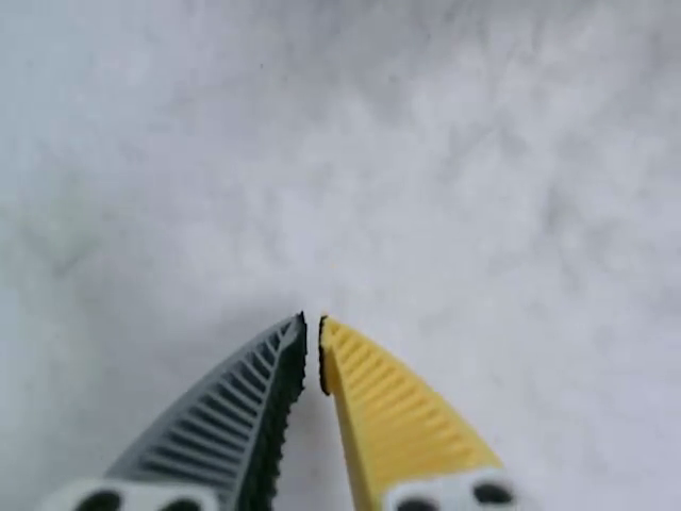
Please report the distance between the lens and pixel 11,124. Around 191 mm.
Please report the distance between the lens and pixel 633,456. Around 127 mm.
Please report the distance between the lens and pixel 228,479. Around 80 mm.
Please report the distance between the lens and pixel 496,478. Around 78 mm.
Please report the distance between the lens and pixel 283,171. Around 162 mm.
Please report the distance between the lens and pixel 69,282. Around 173 mm.
